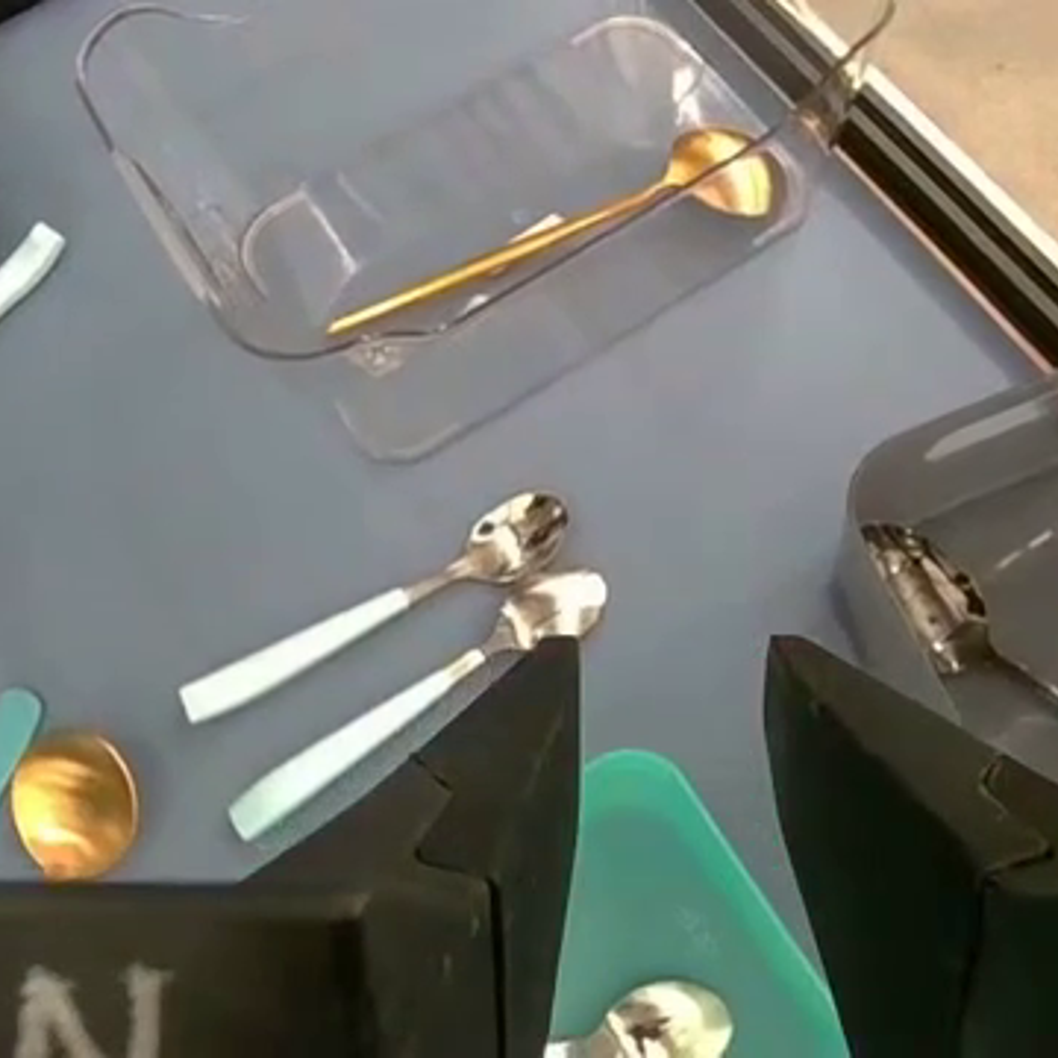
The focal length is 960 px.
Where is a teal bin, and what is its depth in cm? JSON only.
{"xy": [671, 912], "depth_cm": 32.3}
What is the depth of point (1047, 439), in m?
0.339
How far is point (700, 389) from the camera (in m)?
0.389
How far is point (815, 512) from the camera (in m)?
0.369
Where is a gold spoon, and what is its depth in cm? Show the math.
Position in the image: (74, 792)
Endpoints: (10, 806), (136, 806)
Apparent size = 136 - 10 = 126 px
Actual size ~ 4.5 cm
Depth = focal length * actual size / apparent size = 960 * 4.5 / 126 = 34.3 cm
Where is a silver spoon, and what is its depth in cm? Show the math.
Position in the image: (512, 545)
Endpoints: (184, 704), (565, 514)
Apparent size = sqrt((565 - 184)**2 + (704 - 514)**2) = 426 px
Actual size ~ 15.5 cm
Depth = focal length * actual size / apparent size = 960 * 15.5 / 426 = 34.9 cm
